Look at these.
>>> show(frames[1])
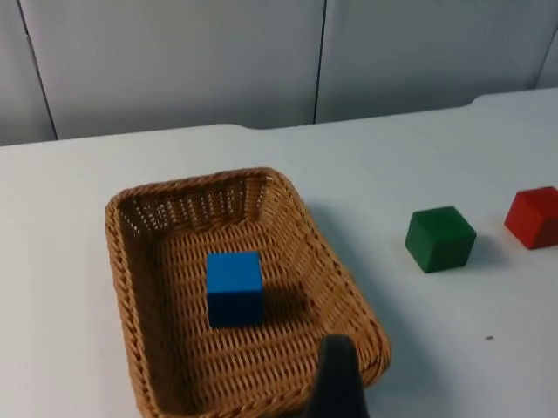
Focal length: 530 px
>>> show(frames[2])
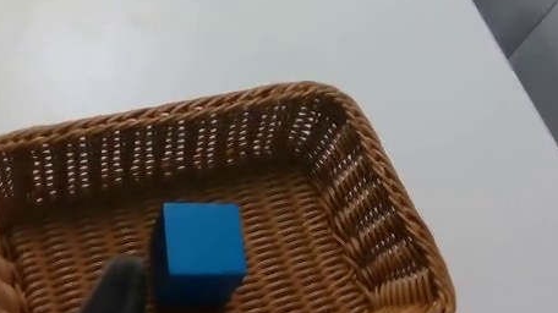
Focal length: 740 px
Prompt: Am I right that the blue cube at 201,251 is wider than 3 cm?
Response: yes

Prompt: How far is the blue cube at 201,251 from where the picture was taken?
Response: 46.9 cm

